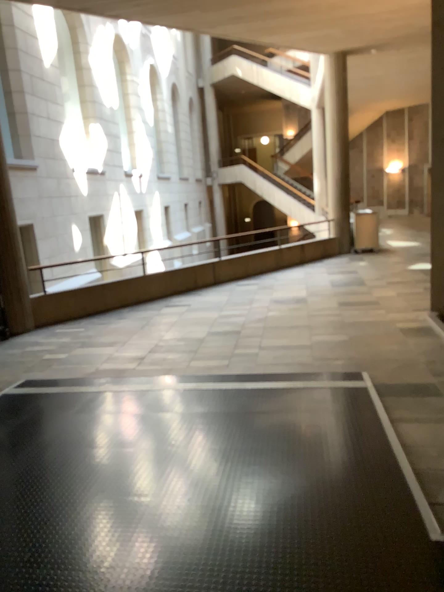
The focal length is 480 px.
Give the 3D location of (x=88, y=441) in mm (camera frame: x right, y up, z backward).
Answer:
(-967, -1105, -3506)

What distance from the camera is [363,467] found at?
2.93 m

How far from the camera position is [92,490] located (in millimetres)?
2850

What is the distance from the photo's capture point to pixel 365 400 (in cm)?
402

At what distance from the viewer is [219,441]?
3.35 m

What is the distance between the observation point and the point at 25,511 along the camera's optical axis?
2.70m

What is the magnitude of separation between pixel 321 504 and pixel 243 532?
47cm

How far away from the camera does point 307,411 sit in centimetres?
381

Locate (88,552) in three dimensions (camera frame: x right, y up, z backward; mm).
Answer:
(-633, -1252, -2297)

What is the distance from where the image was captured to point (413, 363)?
4.83 m

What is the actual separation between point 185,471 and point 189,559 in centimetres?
77

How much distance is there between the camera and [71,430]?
3693mm

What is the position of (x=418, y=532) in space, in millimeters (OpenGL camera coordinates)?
(953, -1169, -2328)

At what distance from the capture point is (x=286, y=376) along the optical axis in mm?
4605

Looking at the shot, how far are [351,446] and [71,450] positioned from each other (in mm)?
1925

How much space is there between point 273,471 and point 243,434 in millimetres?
540
